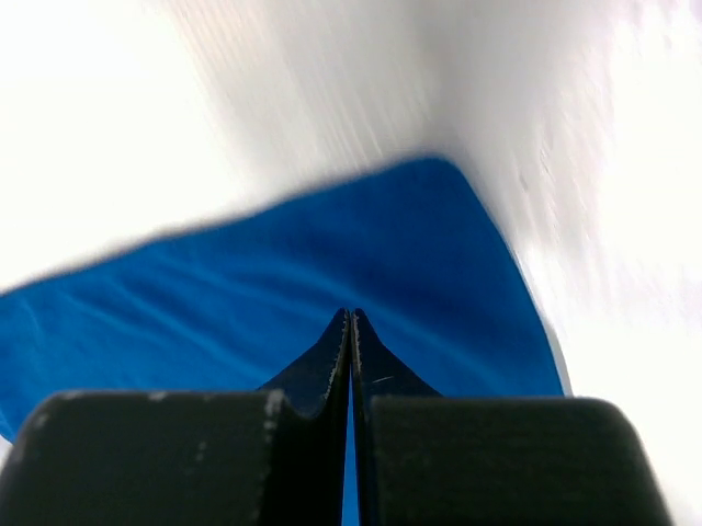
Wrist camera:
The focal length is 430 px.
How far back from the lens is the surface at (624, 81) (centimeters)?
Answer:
10.6 cm
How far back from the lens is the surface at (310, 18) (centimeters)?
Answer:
12.6 cm
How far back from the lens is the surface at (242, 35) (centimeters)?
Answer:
13.6 cm
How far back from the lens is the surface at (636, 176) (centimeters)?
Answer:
11.6 cm
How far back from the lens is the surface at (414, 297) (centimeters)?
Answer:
16.5 cm
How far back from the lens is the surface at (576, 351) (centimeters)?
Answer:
15.2 cm
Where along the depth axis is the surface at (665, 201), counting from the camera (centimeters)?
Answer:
11.6 cm
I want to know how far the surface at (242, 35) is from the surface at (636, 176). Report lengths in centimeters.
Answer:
12.3 cm
